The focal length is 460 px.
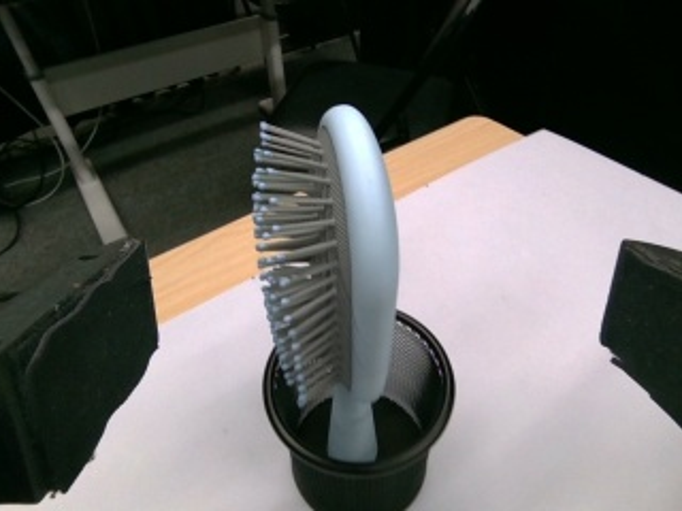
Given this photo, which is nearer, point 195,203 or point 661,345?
point 661,345

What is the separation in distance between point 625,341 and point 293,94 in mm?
1047

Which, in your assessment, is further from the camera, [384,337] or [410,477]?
[410,477]

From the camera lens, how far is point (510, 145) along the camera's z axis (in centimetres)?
52.5

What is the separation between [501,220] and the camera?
1.432 feet

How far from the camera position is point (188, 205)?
1.48 metres

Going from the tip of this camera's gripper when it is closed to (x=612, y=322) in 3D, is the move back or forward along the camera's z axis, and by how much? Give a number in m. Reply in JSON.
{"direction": "back", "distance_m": 0.023}

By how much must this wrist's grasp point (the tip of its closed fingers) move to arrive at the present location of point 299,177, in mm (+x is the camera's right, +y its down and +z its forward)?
(-24, -24, 20)

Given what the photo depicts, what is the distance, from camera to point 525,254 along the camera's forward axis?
40.4 centimetres

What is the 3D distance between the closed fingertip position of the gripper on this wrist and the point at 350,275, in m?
0.01

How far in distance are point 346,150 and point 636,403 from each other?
30.0cm

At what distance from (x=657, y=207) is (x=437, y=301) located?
0.845 ft

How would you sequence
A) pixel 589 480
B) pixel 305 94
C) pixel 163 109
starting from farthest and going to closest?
1. pixel 163 109
2. pixel 305 94
3. pixel 589 480

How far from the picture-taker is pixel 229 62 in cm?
158.5

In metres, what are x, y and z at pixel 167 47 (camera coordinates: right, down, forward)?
(-0.538, -0.644, 1.437)

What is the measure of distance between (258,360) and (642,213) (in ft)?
1.26

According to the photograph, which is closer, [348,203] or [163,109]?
[348,203]

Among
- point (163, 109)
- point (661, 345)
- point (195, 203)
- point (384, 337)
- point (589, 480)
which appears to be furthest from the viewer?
point (163, 109)

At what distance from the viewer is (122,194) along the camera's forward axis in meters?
1.52

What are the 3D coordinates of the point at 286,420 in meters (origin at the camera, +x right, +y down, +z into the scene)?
(-0.027, 0.082, 0.230)

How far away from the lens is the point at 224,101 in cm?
195.2

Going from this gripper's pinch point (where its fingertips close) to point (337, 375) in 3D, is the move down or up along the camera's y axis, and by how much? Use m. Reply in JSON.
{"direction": "down", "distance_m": 0.040}

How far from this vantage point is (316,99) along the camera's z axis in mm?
1016

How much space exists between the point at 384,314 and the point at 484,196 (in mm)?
365

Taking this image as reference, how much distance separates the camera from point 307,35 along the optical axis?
79.00 inches

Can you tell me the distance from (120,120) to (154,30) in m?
0.46

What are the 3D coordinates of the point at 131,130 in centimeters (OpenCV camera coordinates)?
(-81.5, -48.4, 180.5)
